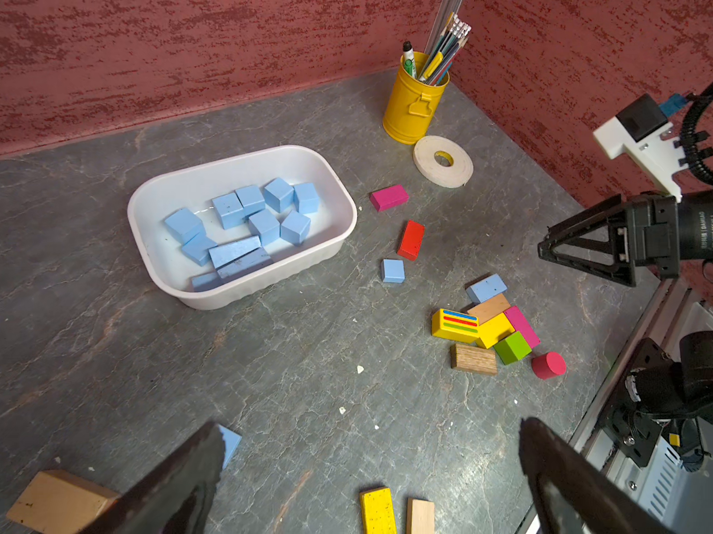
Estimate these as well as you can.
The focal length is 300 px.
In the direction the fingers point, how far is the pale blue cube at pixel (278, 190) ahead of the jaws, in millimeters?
Roughly 366 mm.
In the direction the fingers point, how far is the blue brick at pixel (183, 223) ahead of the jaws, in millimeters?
Roughly 291 mm.
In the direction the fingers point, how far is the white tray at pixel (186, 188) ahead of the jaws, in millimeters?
Roughly 318 mm.
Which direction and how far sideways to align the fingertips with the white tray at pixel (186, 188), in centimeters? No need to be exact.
23 cm to the left, approximately.
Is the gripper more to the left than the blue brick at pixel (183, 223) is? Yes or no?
No.
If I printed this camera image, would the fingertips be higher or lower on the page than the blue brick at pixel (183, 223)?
In the camera image, the fingertips appear lower than the blue brick at pixel (183, 223).
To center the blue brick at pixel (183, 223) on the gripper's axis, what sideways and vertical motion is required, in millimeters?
Move the gripper 232 mm to the left and 37 mm down.
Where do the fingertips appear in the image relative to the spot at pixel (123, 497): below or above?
The fingertips appear above the spot at pixel (123, 497) in the image.
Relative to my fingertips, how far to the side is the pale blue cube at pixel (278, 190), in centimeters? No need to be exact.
About 13 cm to the left, I think.
